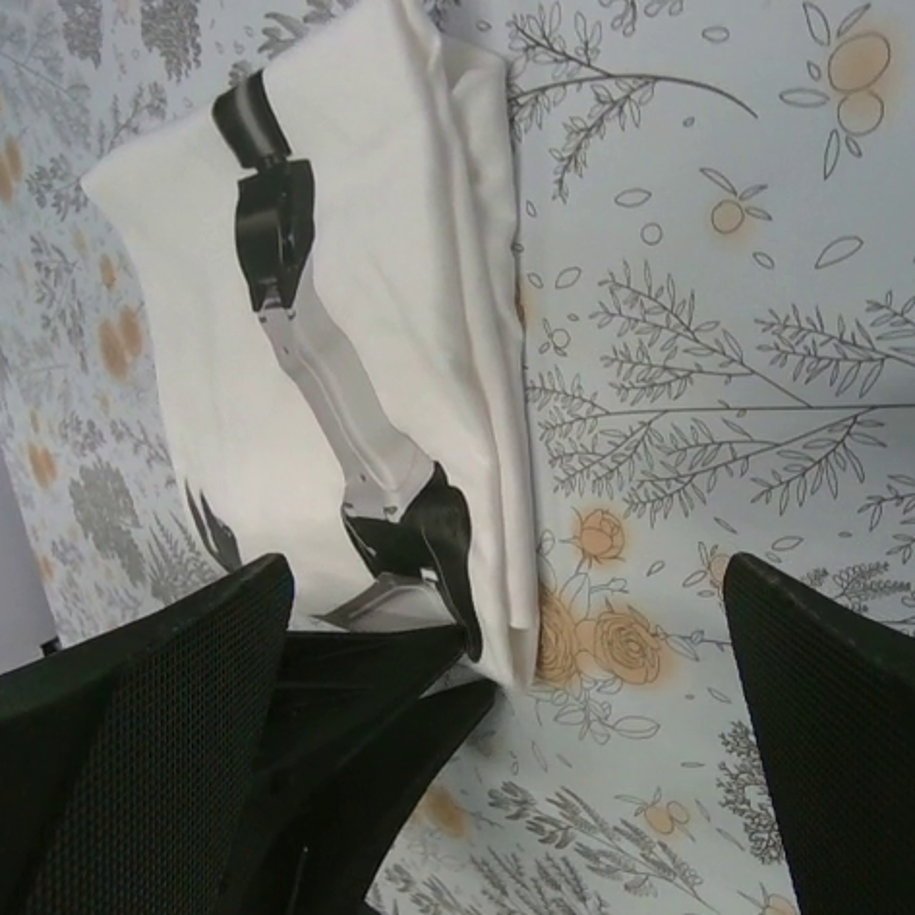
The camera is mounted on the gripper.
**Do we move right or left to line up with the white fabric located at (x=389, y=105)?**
left

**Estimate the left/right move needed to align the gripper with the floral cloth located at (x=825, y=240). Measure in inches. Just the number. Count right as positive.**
2.9

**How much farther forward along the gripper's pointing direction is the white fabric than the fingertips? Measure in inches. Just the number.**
5.5

